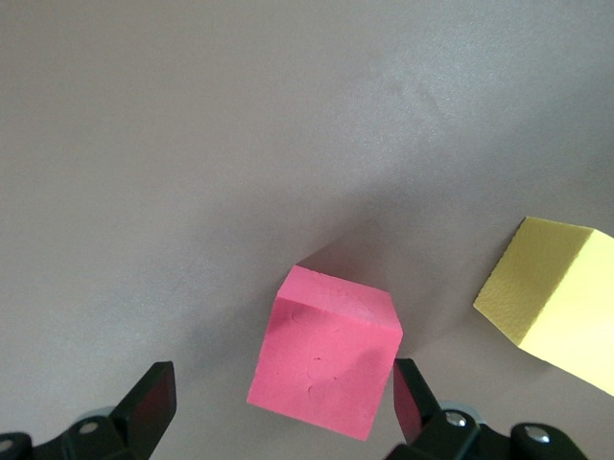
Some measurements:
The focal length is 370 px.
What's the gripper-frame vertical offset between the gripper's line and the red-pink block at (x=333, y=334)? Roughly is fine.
up by 1 cm
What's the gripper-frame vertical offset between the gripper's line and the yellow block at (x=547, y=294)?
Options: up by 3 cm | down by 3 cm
up by 3 cm
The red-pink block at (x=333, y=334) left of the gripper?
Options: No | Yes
No
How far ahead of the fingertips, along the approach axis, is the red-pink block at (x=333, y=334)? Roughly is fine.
1 cm
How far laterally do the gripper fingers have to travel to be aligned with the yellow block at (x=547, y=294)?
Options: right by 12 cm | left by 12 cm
right by 12 cm
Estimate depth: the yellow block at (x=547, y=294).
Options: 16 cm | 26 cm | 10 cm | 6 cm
16 cm
